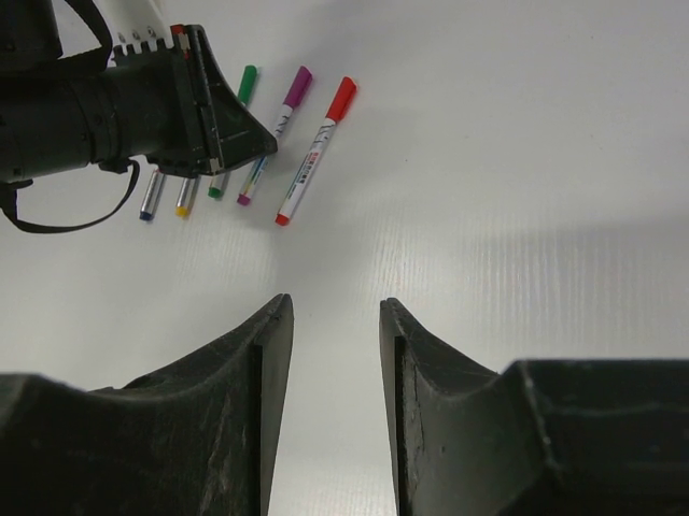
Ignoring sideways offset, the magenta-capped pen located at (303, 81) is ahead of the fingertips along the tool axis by 0.286 m.
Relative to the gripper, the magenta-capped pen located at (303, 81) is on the left.
